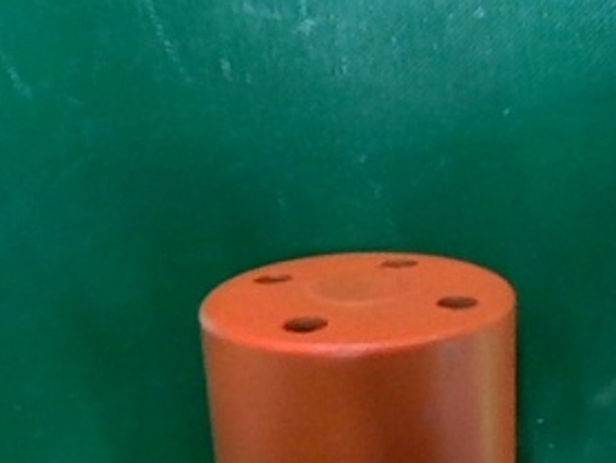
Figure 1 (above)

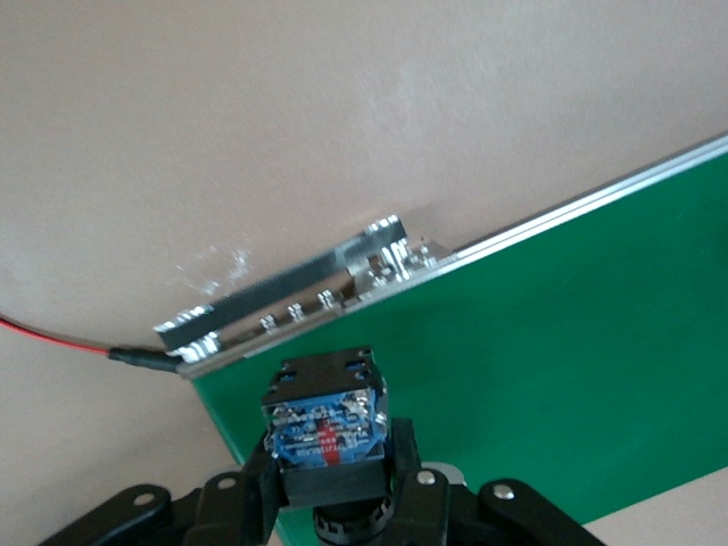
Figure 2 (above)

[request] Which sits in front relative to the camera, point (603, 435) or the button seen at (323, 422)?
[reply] The button seen at (323, 422).
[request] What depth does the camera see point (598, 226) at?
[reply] Around 7.4 inches.
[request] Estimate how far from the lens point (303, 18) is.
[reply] Around 9.1 inches.
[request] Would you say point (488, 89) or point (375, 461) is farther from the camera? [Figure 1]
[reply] Point (488, 89).
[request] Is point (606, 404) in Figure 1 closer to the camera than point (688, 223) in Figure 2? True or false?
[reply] True.
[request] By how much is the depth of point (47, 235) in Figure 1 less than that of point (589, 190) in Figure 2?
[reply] 4.4 inches.
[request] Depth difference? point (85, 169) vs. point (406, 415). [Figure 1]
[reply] Around 1.3 inches.
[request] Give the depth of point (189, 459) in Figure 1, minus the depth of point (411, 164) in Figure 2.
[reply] -3.9 inches.
